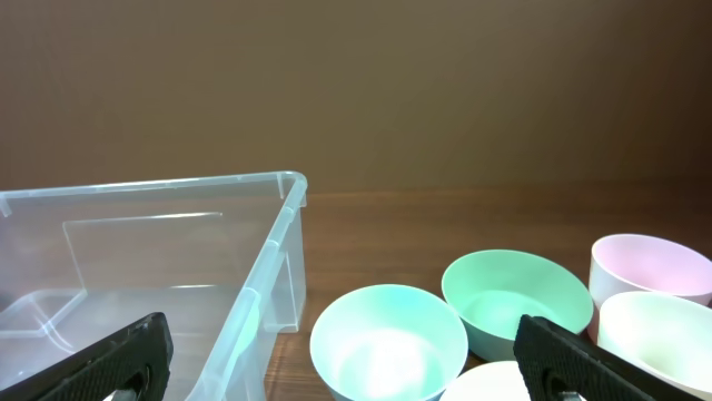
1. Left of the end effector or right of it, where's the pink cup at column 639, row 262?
right
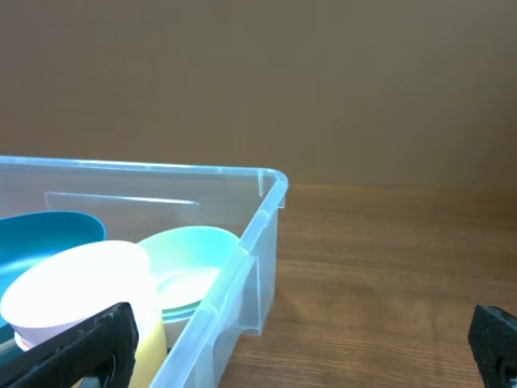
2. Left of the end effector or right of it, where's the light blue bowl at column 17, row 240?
left
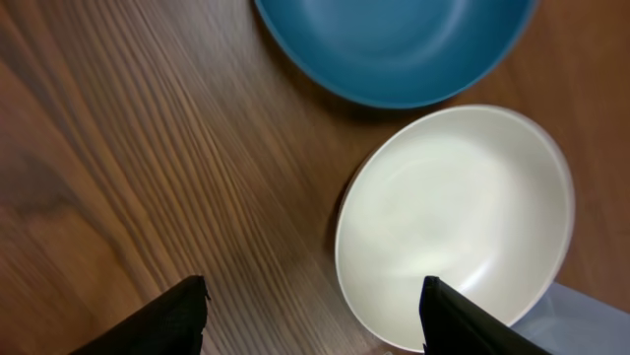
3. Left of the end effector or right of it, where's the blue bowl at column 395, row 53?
right
